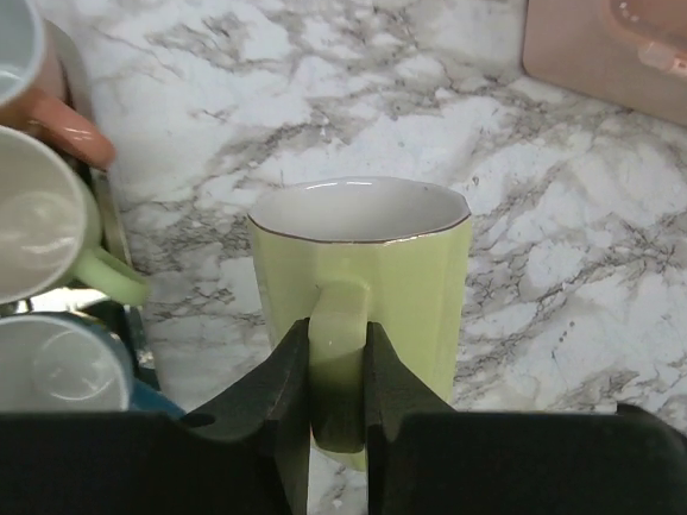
Operator: Estimate how far point (294, 419) lies from point (143, 238) in the physical scene. Measure in cm. Format: JSON
Robot: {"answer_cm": 27.3}
Operator: Check whether point (294, 419) lies at a greater depth than point (617, 164). Format: JSON
Robot: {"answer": false}
Operator: Estimate the camera's range to point (143, 238). Measure in cm. Format: JSON
Robot: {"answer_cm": 32.6}
Operator: Which one is more in the foreground, point (421, 318) or point (106, 7)? Format: JSON
Robot: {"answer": "point (421, 318)"}
Operator: Do you think point (505, 99) or point (79, 400) is closer to the camera? Format: JSON
Robot: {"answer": "point (79, 400)"}
Operator: How far is point (505, 99) to point (617, 164)? Measure in cm. Format: JSON
Robot: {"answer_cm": 14.0}
